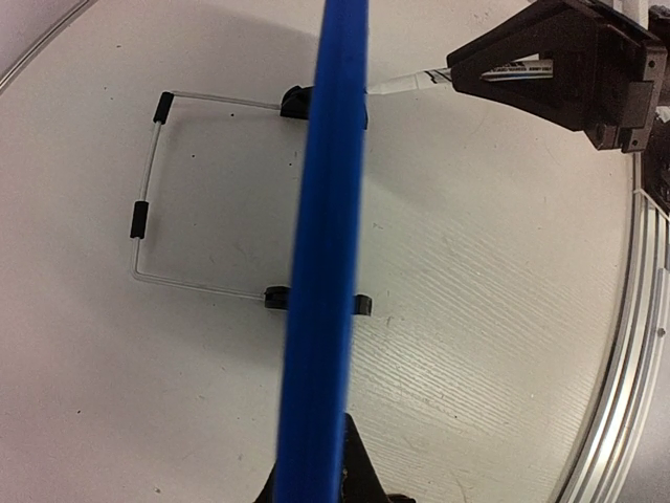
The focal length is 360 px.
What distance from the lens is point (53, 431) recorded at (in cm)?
19.1

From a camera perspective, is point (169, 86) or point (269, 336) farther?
point (169, 86)

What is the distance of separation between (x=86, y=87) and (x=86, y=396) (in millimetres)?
277

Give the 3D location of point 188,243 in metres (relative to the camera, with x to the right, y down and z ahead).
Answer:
(-0.100, -0.001, 0.247)

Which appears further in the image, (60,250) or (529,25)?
(60,250)

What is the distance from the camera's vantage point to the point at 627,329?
11.06 inches

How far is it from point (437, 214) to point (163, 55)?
0.30m

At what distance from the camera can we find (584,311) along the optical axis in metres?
0.29

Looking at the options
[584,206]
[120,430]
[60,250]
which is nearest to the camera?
[120,430]

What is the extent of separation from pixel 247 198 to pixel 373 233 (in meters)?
0.10

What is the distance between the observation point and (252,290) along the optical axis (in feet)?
0.81

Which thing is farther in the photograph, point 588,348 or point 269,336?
point 588,348

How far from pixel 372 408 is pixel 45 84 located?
1.412 feet

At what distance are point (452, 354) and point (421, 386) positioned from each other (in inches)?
1.39

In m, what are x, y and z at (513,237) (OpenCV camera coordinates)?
(0.169, -0.007, 0.292)

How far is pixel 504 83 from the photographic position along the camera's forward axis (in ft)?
0.53

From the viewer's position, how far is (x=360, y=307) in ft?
0.81

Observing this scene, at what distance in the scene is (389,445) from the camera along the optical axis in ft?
0.76

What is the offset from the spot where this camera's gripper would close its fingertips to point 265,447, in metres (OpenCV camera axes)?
(-0.042, 0.089, 0.124)

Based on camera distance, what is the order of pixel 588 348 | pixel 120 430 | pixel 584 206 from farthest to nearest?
pixel 584 206
pixel 588 348
pixel 120 430

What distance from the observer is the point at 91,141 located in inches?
10.07

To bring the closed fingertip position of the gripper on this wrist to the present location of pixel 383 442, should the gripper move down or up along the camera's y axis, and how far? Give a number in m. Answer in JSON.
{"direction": "down", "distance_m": 0.092}

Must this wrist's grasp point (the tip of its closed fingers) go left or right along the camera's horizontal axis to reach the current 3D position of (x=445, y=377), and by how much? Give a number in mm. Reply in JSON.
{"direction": "right", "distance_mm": 91}

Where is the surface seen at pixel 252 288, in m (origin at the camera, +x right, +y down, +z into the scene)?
(-0.052, 0.031, 0.246)

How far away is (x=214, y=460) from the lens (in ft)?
0.69

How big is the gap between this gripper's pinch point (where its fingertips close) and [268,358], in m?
0.15

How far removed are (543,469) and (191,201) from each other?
1.262 feet
